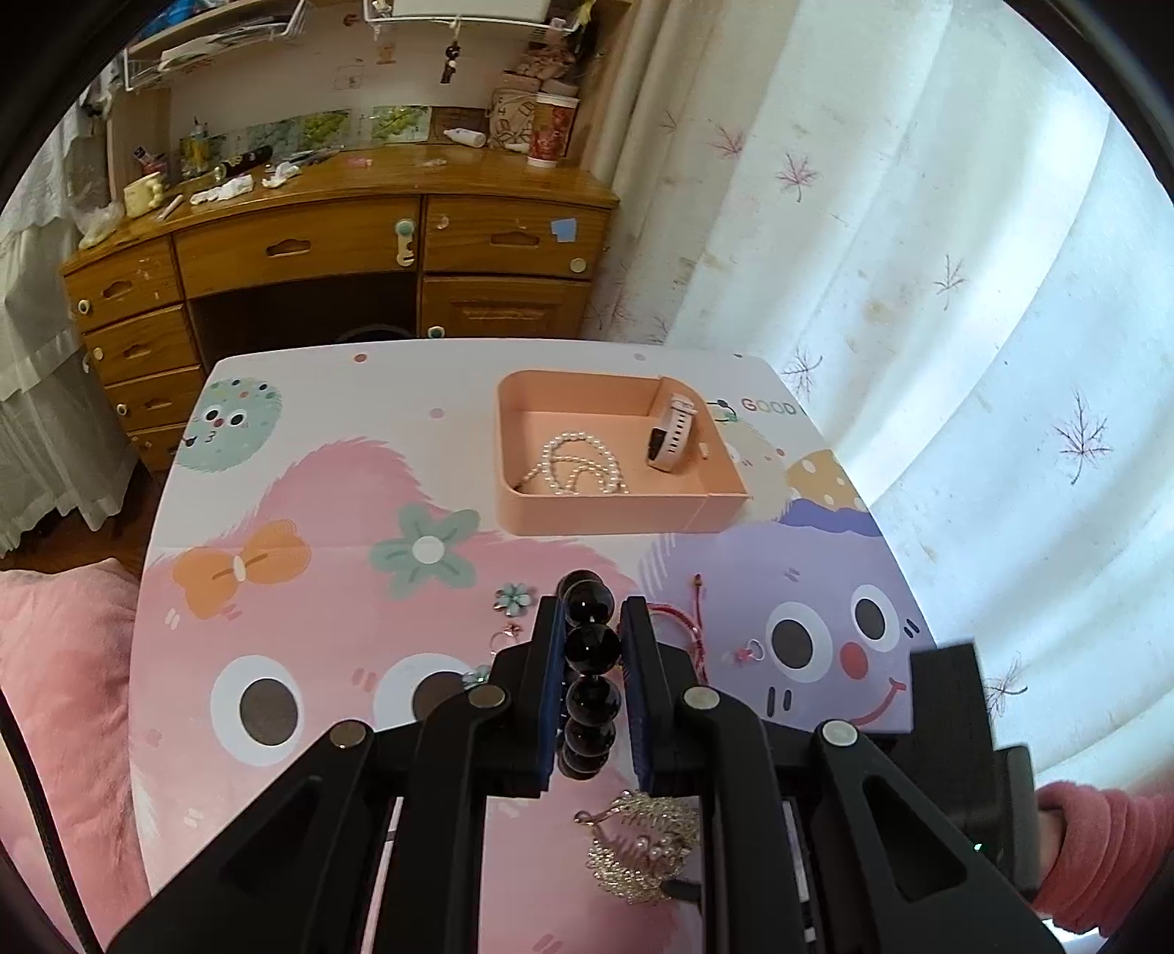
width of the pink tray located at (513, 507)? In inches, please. 7.2
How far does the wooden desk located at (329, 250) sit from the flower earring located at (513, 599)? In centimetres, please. 71.5
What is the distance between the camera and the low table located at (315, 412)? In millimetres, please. 332
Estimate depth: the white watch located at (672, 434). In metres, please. 0.338
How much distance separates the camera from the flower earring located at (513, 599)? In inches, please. 10.7
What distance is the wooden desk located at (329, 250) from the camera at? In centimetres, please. 60.7
